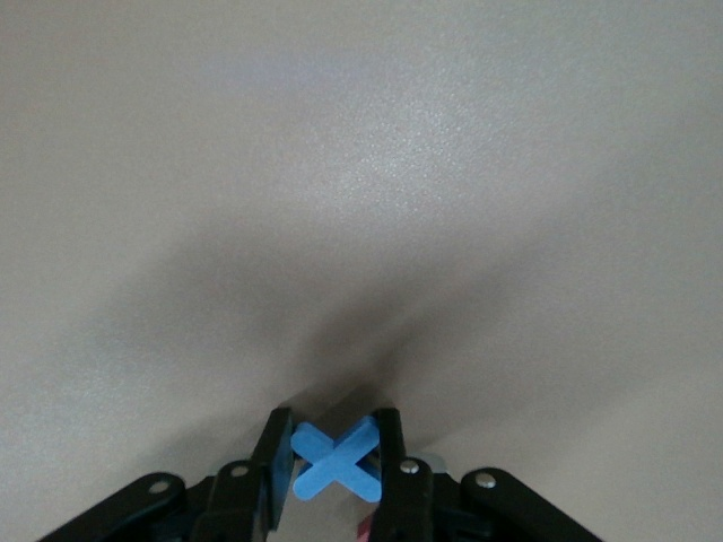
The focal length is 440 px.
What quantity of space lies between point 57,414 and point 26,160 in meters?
0.089

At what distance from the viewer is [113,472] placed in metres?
0.157

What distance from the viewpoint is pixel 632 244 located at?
0.150 metres

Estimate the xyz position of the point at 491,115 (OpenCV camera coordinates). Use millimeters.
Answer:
(43, -53, 146)

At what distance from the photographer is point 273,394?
15.5 cm

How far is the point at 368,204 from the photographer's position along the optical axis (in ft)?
0.488

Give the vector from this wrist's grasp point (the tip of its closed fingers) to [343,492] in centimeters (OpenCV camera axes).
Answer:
(0.4, 2.0, -0.6)

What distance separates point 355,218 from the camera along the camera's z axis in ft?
0.489

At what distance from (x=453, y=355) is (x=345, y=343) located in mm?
38

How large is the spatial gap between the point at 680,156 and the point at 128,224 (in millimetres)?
190

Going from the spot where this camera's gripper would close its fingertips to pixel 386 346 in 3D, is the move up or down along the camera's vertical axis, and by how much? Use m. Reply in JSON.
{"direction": "up", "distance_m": 0.034}

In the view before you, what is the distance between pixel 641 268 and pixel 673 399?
1.95 inches

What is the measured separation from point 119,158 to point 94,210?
20 millimetres

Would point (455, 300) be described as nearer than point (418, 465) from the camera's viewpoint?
No

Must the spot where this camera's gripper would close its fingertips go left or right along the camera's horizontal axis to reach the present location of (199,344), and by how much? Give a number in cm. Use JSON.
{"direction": "left", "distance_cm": 4.7}

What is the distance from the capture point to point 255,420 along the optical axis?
155 mm

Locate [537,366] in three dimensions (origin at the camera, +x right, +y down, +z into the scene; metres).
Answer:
(0.061, 0.033, 0.154)

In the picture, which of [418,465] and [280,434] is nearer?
[418,465]

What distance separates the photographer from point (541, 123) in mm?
146

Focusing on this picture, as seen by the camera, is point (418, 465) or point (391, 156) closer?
point (418, 465)

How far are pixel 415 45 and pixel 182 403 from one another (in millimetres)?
147

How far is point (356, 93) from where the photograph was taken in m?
0.145

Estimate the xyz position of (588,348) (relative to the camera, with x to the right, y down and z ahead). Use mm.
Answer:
(79, 27, 154)

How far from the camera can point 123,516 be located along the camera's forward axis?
9.7 cm

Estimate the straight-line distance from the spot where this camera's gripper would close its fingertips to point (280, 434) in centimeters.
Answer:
3.0
